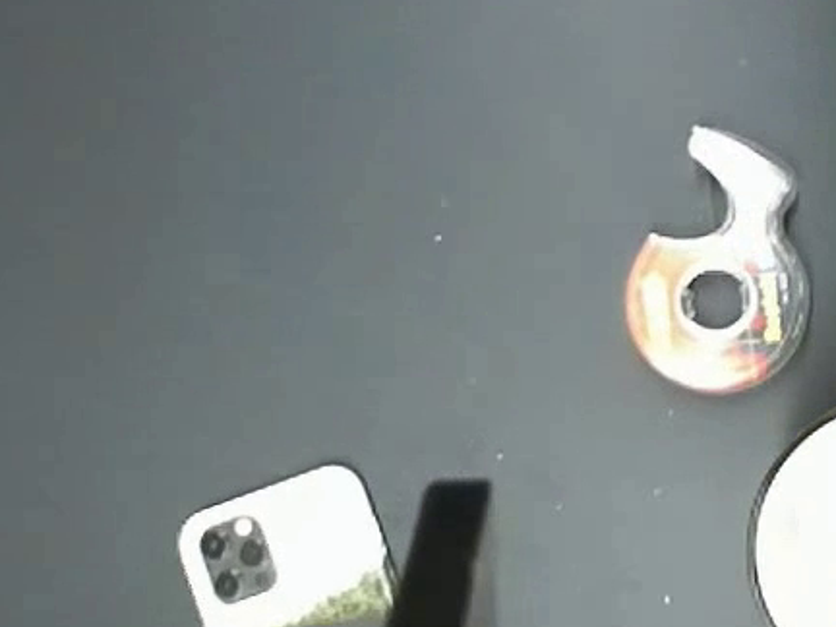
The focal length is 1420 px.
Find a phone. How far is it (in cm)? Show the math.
Location: (289, 567)
Endpoints: (199, 615), (386, 547)
Apparent size = sqrt((386 - 199)^2 + (615 - 547)^2) = 199 px
Real size: about 7.7 cm
Depth = focal length * real size / apparent size = 1420 * 7.7 / 199 = 54.9 cm
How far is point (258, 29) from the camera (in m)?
0.545
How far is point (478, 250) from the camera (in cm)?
53.5
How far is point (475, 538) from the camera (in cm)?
14.0
